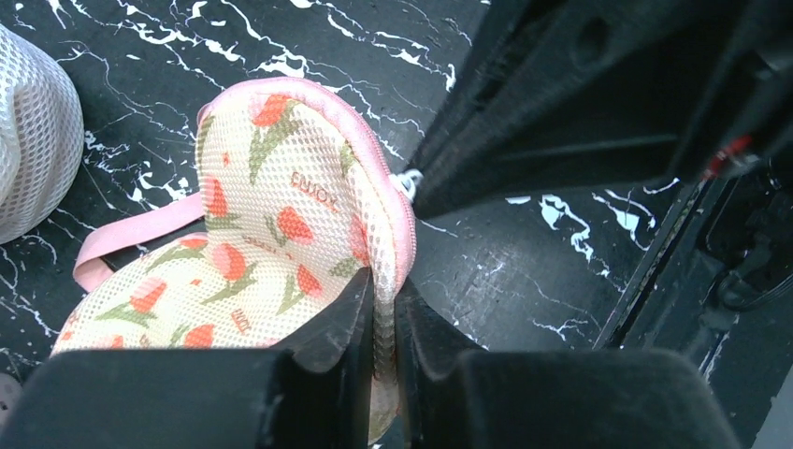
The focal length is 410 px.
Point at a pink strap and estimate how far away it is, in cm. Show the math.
Position in the image: (136, 229)
Opposite edges: (73, 273), (189, 195)
Size in pixels = sqrt((189 - 73)^2 + (273 - 195)^2) = 140 px
Actual size: about 9.3 cm
Distance from the camera = focal length * actual size / size in pixels = 410 * 9.3 / 140 = 27.2 cm
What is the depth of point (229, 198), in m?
0.187
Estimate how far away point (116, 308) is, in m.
0.235
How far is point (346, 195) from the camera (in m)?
0.139
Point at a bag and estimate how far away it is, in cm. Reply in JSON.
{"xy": [307, 212], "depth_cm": 16.0}
